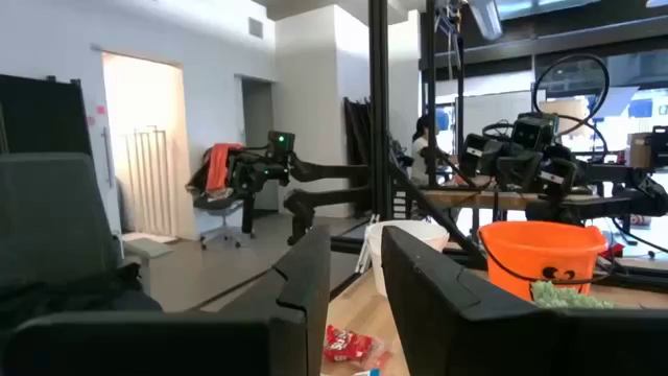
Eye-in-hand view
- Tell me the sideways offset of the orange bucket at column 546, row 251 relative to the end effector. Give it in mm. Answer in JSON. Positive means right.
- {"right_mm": 264}
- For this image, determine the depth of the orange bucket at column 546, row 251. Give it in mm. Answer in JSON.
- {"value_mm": 435}
